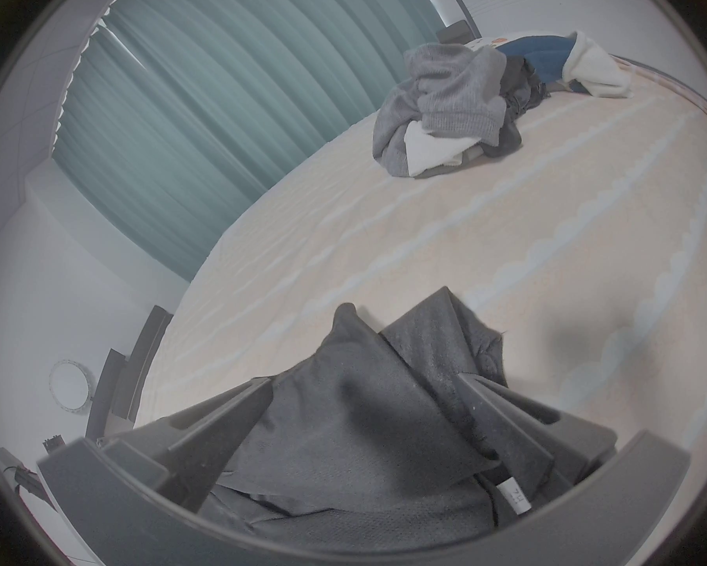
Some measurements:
How far does the point at x=176, y=345 lie from the point of view of this shot?
about 50.5 cm
Camera-to-point at x=366, y=458 range?
about 8.6 cm
dist the point at x=275, y=410 to the point at x=481, y=169?
about 30.3 cm
Report the depth value at the point at x=275, y=410.
about 14.1 cm
how far the point at x=366, y=458 from the point at x=436, y=217
about 19.2 cm
Find the distance between the point at x=349, y=263 and the camera.
about 21.5 cm
What's nearer the camera in this picture, the point at x=481, y=169 or the point at x=316, y=397?
the point at x=316, y=397
